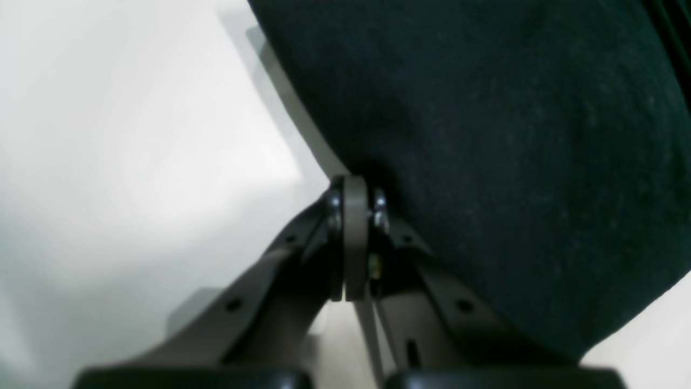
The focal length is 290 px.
Query: How far from the camera would you say pixel (121, 266) is, in metres? Just the number.
Result: 0.105
Query: Has pixel (418, 120) got more than 0.15 meters of space between it and the camera?
Result: no
Query: For this image, determine the depth of pixel (229, 201). [metres] Just the number.
Result: 0.110
